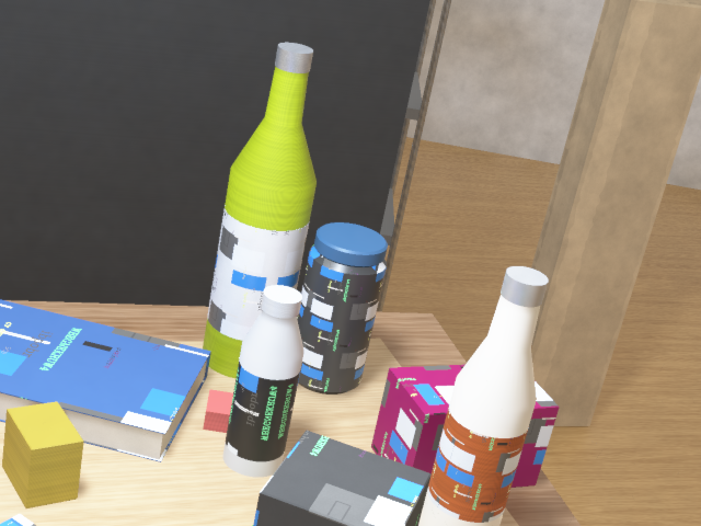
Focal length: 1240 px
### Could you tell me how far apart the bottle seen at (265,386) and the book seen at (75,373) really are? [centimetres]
Approx. 17.9 centimeters.

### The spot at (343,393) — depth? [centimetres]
Approx. 113.5 centimeters.

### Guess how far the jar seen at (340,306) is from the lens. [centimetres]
Approx. 108.4 centimeters.

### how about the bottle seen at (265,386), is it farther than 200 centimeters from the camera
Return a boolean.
False

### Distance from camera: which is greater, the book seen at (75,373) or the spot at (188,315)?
The spot at (188,315).

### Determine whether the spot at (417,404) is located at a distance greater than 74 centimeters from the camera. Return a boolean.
True

